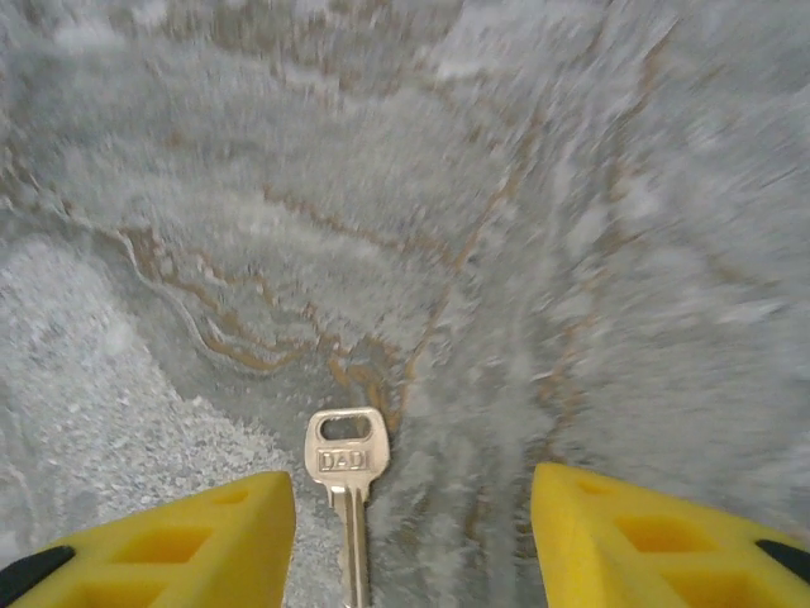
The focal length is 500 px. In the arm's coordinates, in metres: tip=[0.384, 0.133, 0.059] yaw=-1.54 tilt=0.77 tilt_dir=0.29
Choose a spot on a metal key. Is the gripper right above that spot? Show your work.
Metal key: at (344, 465)
Spot straight below the gripper: (448, 481)
Error right in the image ~ -0.029 m
Error up in the image ~ 0.005 m
Image right, in the arm's axes = (cos(yaw), sin(yaw)) = (cos(-1.54), sin(-1.54)) = (0.031, -1.000)
Image up, in the arm's axes = (-sin(yaw), cos(yaw)) = (1.000, 0.031)
Move = error right * image right + error up * image up = -0.029 * (0.031, -1.000) + 0.005 * (1.000, 0.031) = (0.004, 0.029) m
Target = tip + move = (0.384, 0.133) + (0.004, 0.029) = (0.388, 0.162) m
Distance to move = sqrt(0.004**2 + 0.029**2) = 0.029 m
Lined up (within 0.02 m)? 0.029 >= 0.02, so no
